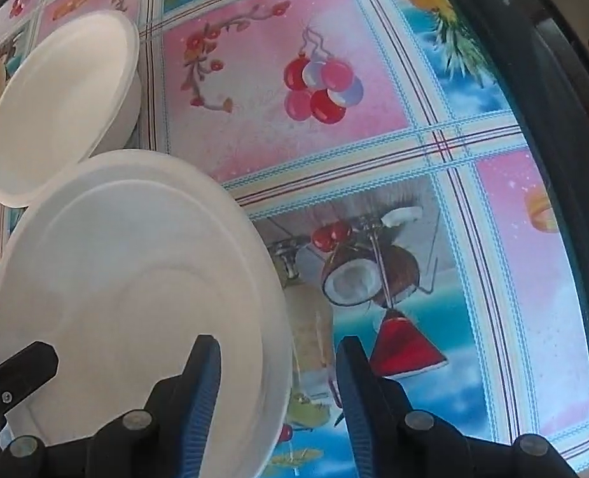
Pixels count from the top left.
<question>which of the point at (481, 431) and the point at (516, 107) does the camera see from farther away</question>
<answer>The point at (516, 107).</answer>
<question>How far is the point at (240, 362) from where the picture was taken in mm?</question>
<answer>Around 160 millimeters.</answer>
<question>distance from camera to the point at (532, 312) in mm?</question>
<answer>Around 140 millimeters.</answer>
